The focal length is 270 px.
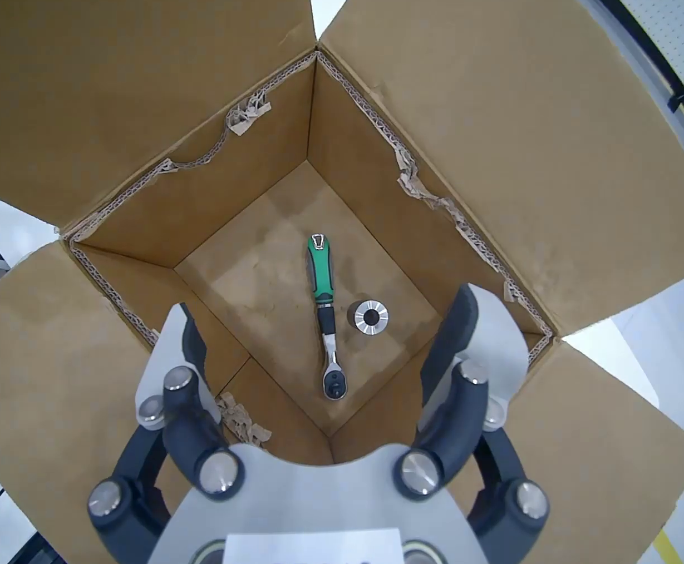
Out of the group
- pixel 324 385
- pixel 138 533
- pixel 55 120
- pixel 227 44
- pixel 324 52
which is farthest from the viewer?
pixel 324 385

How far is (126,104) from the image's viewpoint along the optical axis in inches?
5.51

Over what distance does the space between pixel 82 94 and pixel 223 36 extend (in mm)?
85

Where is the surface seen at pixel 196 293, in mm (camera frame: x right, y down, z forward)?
(-177, 18, 316)

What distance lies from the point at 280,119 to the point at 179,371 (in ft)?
0.759

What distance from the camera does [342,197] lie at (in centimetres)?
34.6

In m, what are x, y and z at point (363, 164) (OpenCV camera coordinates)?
(0.019, -0.108, 0.254)

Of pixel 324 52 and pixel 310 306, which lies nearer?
pixel 324 52

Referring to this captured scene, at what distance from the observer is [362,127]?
0.718ft

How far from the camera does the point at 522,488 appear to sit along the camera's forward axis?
7.1cm

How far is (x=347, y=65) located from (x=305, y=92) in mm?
48

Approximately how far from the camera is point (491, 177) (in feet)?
0.638

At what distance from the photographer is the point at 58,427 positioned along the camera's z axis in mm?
147

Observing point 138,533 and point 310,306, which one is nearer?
point 138,533

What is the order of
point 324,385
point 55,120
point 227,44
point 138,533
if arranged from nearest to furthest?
point 138,533 → point 55,120 → point 227,44 → point 324,385

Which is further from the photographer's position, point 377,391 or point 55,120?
point 377,391

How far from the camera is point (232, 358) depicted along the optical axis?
26.7 centimetres

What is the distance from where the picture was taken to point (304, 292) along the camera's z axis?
1.109ft

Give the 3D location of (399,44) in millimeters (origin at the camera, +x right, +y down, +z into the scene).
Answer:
(40, -163, 177)

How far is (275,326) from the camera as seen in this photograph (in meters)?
0.330

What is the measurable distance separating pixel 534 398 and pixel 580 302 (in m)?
0.083

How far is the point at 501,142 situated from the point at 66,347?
317 mm

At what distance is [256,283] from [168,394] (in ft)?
0.854
